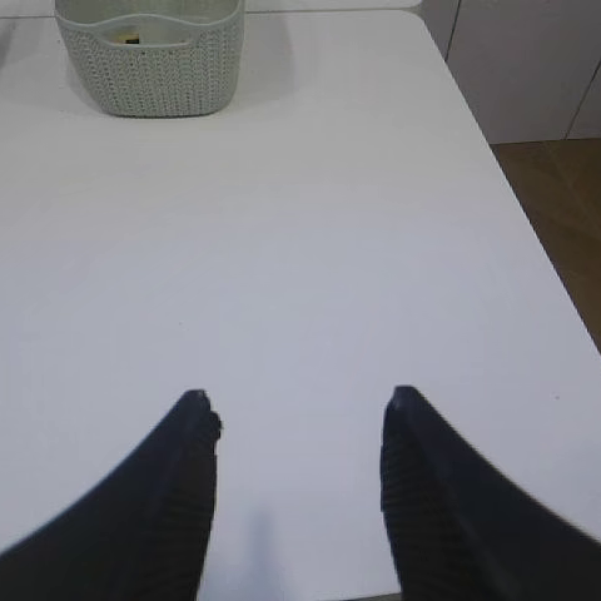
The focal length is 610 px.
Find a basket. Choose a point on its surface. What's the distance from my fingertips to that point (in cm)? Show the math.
Where the fingertips would meet: at (295, 405), depth ≈ 12.1 cm
Basket: at (153, 61), depth ≈ 49.8 cm
Forward = object depth − fingertip depth = 49.8 − 12.1 = 37.7 cm
Right of the fingertips ≈ -11.8 cm
Down from the fingertips ≈ -19.8 cm
Straight-line distance = √(forward² + right² + down²) = √(37.7² + (-11.8)² + (-19.8)²) = 44.2 cm
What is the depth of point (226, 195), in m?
0.49
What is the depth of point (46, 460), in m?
0.34
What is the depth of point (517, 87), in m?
1.63
